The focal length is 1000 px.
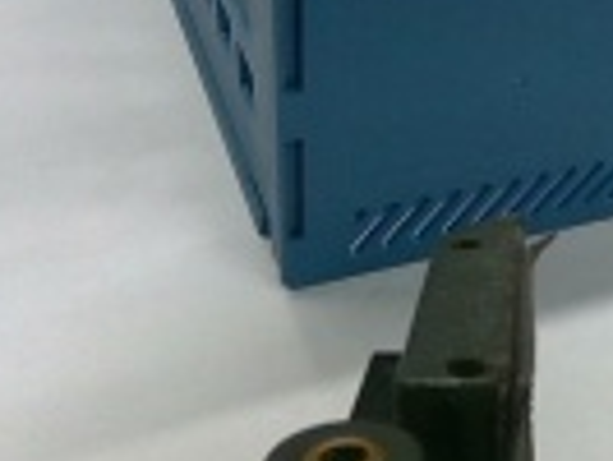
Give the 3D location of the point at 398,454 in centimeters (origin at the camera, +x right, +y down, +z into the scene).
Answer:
(0.7, 1.6, 7.1)

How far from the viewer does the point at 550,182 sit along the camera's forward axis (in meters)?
0.204

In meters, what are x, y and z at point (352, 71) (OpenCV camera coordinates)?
(0.008, -0.026, 0.169)

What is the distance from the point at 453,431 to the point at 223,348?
12.7 cm

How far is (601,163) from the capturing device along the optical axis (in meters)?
0.204

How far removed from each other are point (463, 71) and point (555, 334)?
5.9 centimetres

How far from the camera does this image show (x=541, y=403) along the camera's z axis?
18.8 cm

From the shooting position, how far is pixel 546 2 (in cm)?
16.7

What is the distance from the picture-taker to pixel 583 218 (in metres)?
0.217

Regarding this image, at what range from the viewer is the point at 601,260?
0.212m

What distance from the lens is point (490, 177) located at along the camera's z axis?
198 millimetres

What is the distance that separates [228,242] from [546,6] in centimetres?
8.4

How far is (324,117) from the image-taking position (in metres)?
0.175

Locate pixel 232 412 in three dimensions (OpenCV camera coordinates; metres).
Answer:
(-0.012, 0.033, 0.188)

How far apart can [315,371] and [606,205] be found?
0.074m

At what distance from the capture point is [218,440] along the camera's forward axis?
18.5 cm

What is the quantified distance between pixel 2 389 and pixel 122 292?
0.028 m

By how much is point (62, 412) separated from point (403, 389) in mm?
126
